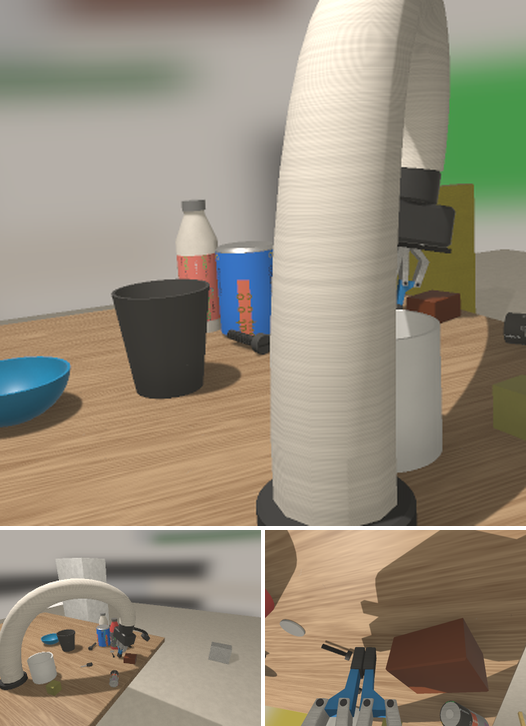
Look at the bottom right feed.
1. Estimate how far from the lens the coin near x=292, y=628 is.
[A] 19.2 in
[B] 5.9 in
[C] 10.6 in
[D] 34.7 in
B
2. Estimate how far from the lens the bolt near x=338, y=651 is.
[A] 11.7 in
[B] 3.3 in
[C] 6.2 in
C
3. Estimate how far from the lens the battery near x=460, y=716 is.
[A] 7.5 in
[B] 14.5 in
A
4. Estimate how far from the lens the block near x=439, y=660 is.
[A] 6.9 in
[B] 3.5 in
B
